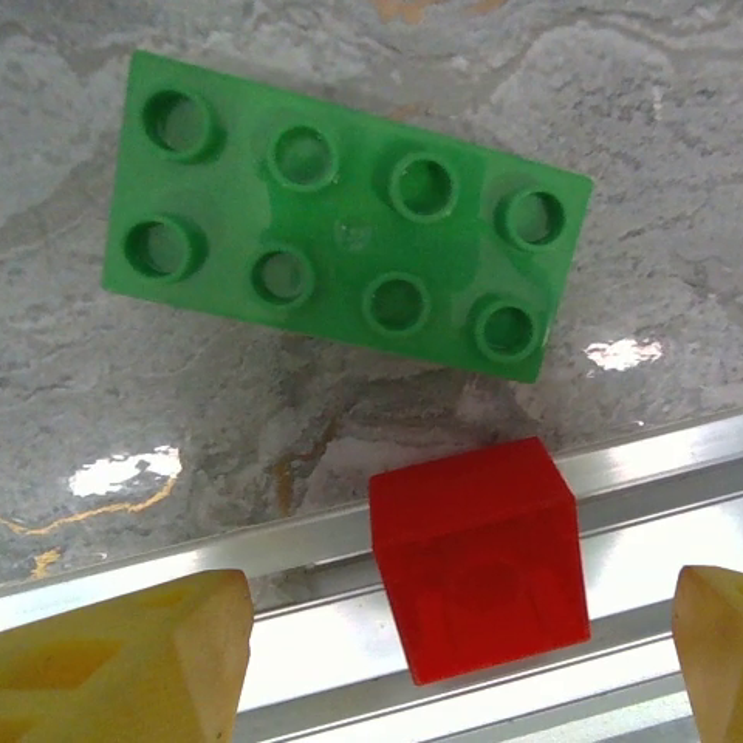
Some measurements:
Operator: Work out how long the green brick at pixel column 276, row 208 is. Tell me briefly.
Robot: About 63 millimetres, I think.
Operator: Can I get the width of the green brick at pixel column 276, row 208? Tell me briefly.
Robot: 31 millimetres wide.
Operator: Can I get the width of the red lego at pixel column 475, row 534? Tell me briefly.
Robot: Approximately 31 millimetres.
